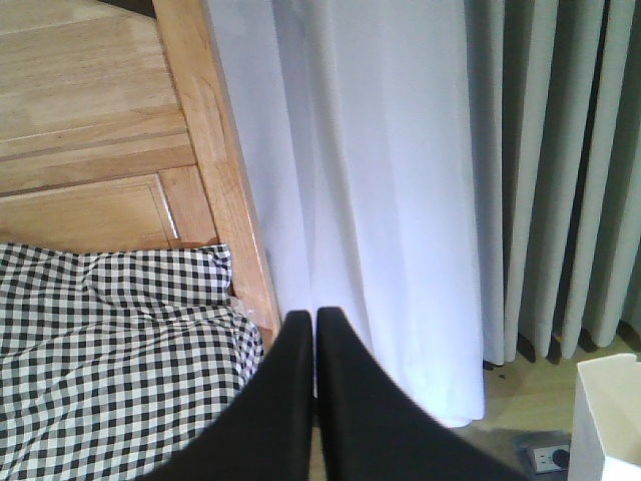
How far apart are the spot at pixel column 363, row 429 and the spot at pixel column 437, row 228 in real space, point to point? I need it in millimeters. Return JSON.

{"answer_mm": 910}

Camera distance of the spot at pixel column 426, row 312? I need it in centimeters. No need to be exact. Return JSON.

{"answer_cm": 101}

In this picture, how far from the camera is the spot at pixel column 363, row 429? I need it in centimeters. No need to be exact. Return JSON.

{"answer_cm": 7}

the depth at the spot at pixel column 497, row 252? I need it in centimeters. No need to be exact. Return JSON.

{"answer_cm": 110}

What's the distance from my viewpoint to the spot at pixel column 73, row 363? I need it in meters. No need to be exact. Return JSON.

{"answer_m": 0.69}

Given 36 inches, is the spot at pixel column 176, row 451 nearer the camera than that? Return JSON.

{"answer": true}

